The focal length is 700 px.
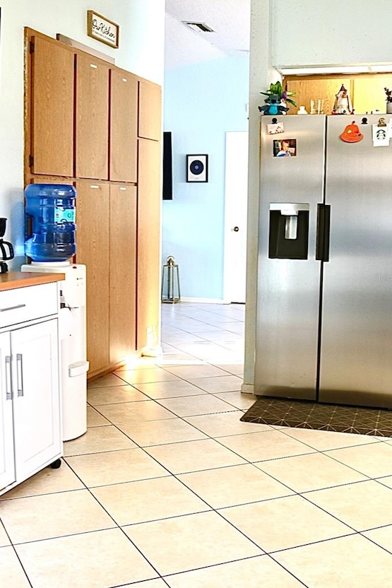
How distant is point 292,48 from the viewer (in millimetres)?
4647

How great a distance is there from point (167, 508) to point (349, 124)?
8.53 ft

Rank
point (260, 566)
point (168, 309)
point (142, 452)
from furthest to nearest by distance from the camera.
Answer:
point (168, 309), point (142, 452), point (260, 566)

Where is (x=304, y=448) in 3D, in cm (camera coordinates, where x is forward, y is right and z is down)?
(367, 56, 80)

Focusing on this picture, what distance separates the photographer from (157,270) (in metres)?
5.85

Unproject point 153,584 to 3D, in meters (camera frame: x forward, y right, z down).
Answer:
(2.33, -0.14, 0.96)

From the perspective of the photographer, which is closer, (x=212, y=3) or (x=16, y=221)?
(x=16, y=221)

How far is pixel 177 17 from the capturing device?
21.3ft

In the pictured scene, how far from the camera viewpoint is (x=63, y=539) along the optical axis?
8.59 feet

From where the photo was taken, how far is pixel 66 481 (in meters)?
3.17

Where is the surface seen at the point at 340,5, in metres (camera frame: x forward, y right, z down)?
(4.56, 0.95, -1.89)

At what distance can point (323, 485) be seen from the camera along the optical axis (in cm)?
319

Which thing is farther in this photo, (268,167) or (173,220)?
(173,220)

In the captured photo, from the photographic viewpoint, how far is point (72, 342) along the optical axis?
3.76 metres

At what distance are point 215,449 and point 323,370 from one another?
1.16 m

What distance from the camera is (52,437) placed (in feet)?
10.6

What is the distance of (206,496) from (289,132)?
2377 mm

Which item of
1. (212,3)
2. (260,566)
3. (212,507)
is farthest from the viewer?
(212,3)

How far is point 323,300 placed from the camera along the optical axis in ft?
14.6

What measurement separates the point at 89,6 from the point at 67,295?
208 centimetres

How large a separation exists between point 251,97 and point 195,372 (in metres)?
2.04

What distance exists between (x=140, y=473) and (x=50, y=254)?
134 centimetres

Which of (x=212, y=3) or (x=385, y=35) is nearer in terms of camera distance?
(x=385, y=35)
